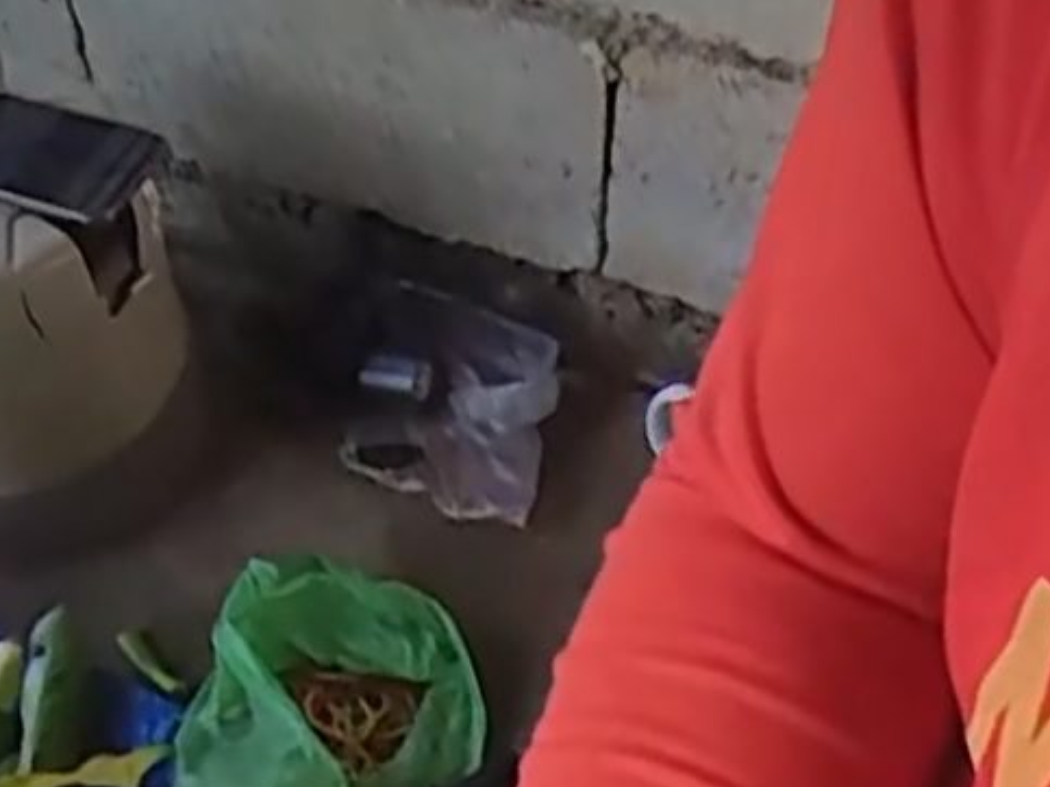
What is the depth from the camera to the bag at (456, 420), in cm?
101.9
